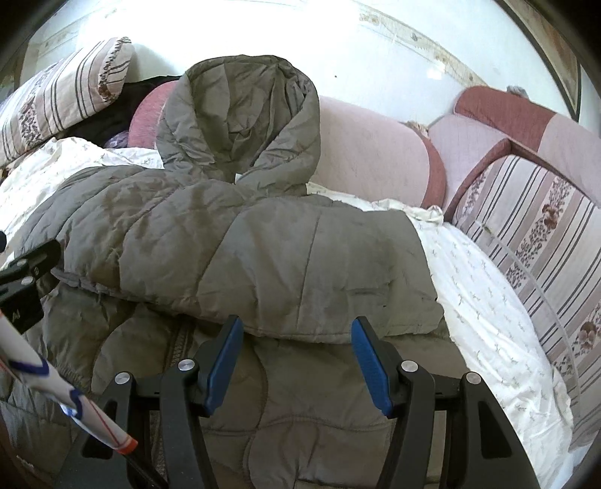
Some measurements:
Checking the jacket seen at 244,245 against the surface at 206,160, the one with less depth is the jacket seen at 244,245.
Checking the surface at 408,181 against the surface at 182,138, the one with less depth is the surface at 182,138.
Checking the surface at 300,303 against the surface at 291,73, the one with less depth is the surface at 300,303.
Checking the surface at 329,126 against the surface at 262,398, the one with less depth is the surface at 262,398.
From the surface at 291,73 to the jacket seen at 244,245 it is 34.5 cm.
